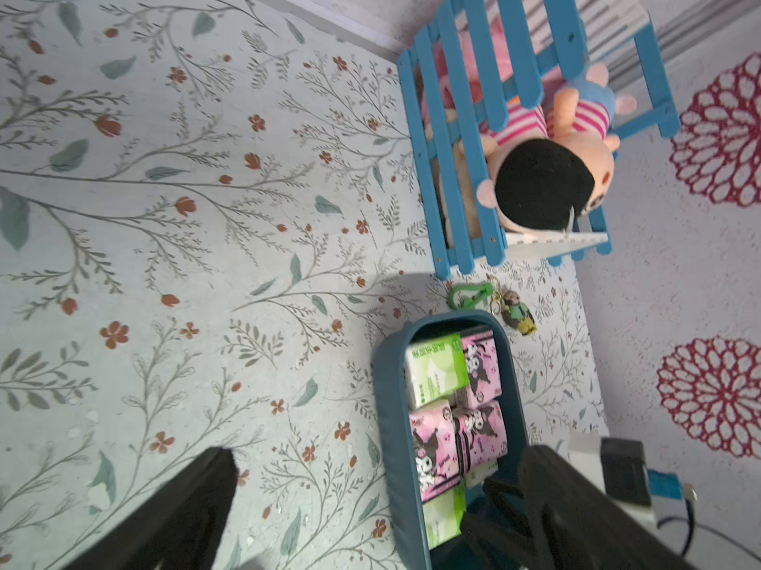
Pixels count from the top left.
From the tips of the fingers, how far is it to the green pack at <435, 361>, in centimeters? 22.3cm
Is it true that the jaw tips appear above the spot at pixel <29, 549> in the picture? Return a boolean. true
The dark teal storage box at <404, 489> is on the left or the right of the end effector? right
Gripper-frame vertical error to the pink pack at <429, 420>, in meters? down: 0.152m
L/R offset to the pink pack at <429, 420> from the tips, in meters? right: 0.040m
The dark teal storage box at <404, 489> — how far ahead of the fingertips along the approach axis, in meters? 0.115m
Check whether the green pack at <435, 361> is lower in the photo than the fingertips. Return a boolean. false
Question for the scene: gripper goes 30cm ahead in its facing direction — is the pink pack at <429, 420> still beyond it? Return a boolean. false
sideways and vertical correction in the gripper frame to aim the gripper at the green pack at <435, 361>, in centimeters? right: 4.8cm and down: 11.7cm
